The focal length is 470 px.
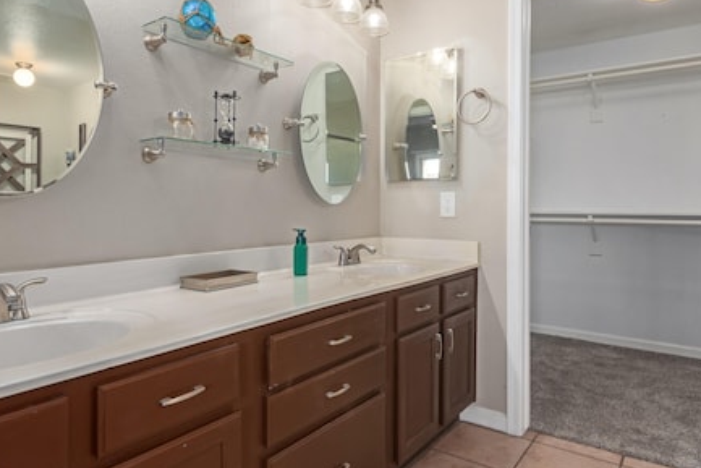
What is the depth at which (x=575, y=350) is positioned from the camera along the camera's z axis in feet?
12.3

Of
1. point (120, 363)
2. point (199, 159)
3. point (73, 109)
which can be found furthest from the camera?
point (199, 159)

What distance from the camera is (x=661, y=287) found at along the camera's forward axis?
3.67 metres

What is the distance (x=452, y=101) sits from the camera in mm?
2494

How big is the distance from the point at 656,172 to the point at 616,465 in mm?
2313

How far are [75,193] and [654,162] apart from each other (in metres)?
3.81

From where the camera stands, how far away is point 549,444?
2339 mm

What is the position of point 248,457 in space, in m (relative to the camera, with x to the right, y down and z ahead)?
(-0.26, 0.55, 1.22)

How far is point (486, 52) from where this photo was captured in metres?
2.39

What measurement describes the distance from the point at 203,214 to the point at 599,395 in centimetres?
249

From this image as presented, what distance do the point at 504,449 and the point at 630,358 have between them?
182 centimetres

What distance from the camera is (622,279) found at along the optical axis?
3802 mm

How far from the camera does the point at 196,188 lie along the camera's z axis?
1.69 metres

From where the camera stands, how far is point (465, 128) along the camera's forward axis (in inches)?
97.8

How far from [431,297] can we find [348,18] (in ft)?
4.41

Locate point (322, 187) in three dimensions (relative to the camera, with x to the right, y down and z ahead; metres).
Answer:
(-0.14, -0.23, 2.28)

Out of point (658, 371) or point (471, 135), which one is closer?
point (471, 135)

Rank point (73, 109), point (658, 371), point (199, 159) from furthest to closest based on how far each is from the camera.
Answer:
point (658, 371), point (199, 159), point (73, 109)

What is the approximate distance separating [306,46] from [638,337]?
331 centimetres

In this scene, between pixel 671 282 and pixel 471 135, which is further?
pixel 671 282

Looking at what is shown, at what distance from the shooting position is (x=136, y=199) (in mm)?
1497

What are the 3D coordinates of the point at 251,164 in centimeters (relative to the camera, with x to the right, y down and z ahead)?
(-41, -29, 191)

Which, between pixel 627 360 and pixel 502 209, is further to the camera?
pixel 627 360
